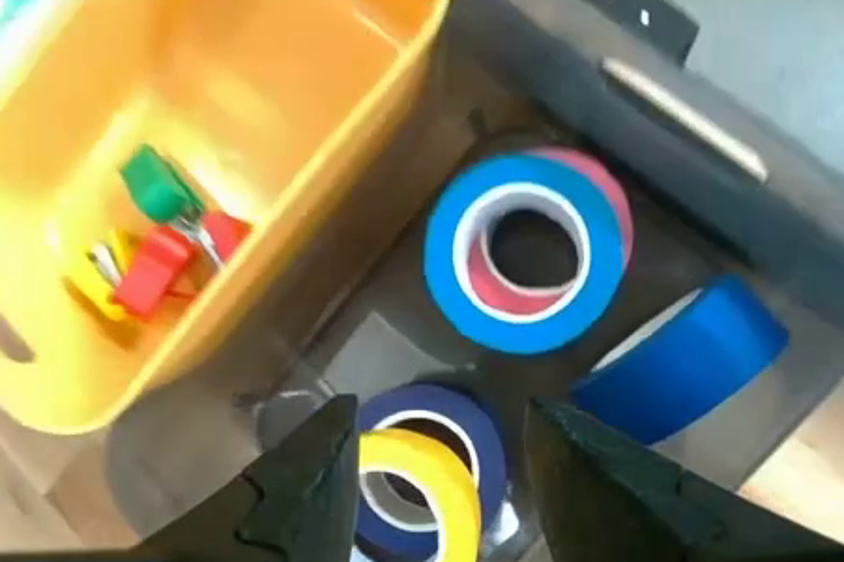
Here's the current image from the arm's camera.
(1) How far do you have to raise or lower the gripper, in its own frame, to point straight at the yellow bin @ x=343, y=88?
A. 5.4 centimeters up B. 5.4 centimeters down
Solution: A.
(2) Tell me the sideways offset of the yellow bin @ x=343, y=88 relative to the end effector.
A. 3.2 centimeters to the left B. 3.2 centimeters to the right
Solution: A.
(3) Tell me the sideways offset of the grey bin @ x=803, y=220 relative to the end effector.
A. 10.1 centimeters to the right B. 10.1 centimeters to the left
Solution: A.
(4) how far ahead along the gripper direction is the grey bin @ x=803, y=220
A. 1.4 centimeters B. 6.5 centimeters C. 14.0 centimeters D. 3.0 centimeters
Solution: B.
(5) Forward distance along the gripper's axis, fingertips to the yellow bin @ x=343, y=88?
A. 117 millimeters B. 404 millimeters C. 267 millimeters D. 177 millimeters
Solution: D.
